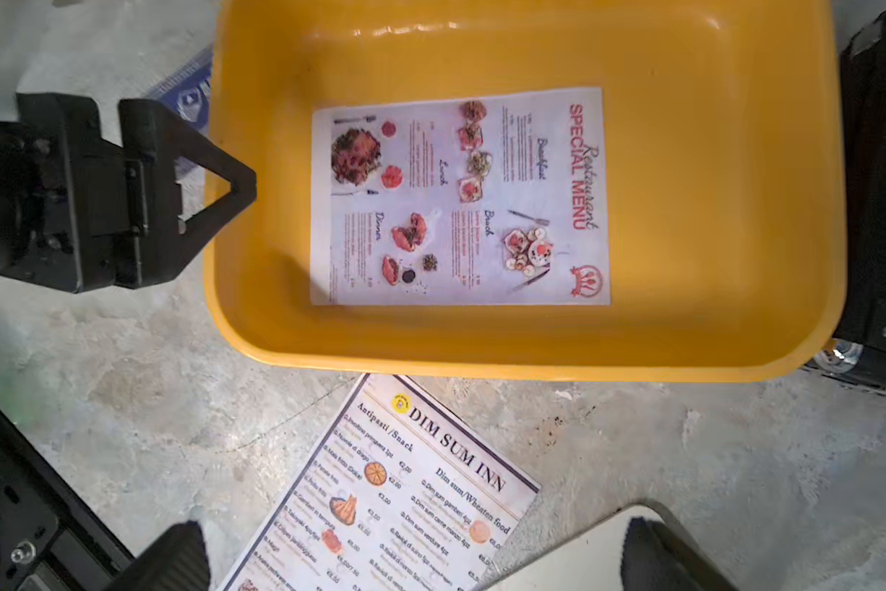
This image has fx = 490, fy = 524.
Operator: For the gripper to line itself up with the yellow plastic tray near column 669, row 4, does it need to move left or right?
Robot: Right
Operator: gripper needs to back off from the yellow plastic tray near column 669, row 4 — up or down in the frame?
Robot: Down
